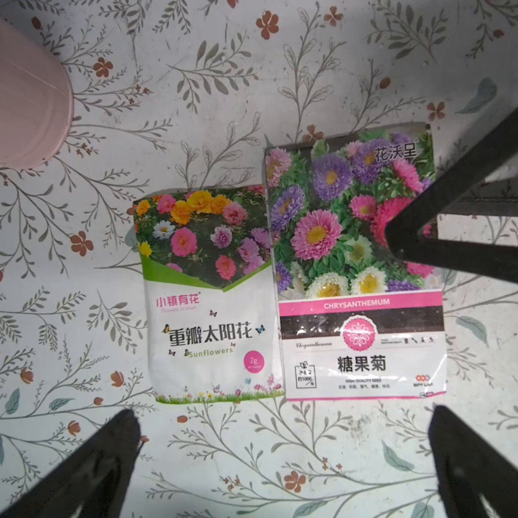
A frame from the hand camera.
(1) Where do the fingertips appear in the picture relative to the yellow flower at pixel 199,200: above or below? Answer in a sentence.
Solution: In the picture, the fingertips are below the yellow flower at pixel 199,200.
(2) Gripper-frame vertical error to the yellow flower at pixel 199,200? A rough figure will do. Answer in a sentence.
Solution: Offset is 3 cm up.
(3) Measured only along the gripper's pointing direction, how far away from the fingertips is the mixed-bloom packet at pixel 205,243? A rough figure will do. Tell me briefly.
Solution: 13 cm or so.
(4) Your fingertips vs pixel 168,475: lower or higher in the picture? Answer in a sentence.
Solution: The fingertips are higher in the picture.
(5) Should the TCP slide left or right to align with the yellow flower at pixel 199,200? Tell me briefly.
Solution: Left, I think.
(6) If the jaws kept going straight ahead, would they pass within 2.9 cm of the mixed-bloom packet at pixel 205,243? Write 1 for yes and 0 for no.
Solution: 0
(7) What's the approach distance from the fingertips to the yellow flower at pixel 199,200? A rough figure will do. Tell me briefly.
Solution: 14 cm ahead.
